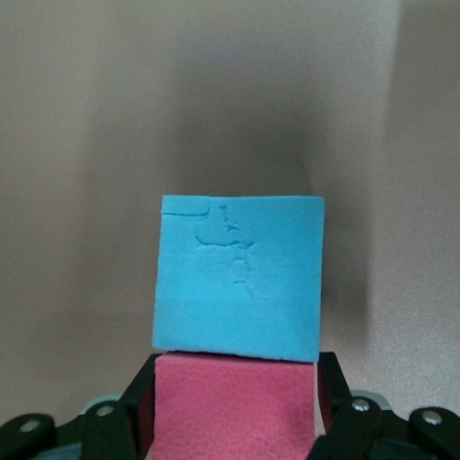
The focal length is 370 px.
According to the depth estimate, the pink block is 4.9 inches from the camera.
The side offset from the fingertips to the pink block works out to 0.2 inches to the left.
